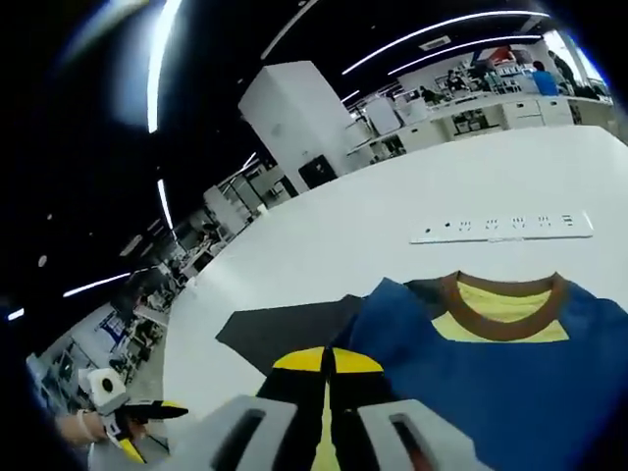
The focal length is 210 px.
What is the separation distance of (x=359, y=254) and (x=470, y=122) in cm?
445.0

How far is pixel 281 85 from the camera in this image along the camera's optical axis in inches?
75.91

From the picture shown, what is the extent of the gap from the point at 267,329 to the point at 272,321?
0.057 feet

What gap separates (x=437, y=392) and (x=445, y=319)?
0.073 m

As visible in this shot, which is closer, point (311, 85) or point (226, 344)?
point (226, 344)

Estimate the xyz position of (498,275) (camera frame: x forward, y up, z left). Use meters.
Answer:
(0.161, -0.026, -0.185)

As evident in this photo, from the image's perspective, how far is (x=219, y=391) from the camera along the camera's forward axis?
0.246 metres

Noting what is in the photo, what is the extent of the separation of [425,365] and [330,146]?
2588 millimetres

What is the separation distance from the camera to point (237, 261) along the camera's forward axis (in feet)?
2.767

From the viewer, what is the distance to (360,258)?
346 millimetres

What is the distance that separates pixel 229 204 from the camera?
211.29 inches

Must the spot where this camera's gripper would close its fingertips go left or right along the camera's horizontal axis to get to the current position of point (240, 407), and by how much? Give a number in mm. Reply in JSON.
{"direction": "left", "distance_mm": 39}

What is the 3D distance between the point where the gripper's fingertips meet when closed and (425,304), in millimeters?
116

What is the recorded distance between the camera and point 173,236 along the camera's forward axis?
4.762 meters

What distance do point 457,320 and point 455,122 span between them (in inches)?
178.86

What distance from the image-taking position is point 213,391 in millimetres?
251

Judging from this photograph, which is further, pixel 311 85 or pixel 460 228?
pixel 311 85

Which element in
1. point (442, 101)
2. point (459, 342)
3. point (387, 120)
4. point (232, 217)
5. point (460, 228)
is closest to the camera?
point (459, 342)

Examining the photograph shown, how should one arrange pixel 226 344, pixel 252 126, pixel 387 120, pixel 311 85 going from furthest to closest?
pixel 252 126 > pixel 311 85 > pixel 387 120 > pixel 226 344

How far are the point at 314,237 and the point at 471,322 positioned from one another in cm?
43.9

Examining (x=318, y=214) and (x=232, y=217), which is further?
(x=232, y=217)

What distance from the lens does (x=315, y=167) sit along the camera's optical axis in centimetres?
234.0

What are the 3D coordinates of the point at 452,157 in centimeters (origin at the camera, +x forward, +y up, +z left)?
(47.4, 27.3, -37.4)

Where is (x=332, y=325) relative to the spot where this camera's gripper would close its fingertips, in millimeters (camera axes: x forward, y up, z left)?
(126, -40, 1)

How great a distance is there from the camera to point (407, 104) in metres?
1.491

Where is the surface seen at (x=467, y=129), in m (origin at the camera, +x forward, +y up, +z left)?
(2.790, 2.386, -2.793)

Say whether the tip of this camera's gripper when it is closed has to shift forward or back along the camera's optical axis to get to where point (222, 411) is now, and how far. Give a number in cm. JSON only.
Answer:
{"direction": "back", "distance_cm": 8.1}
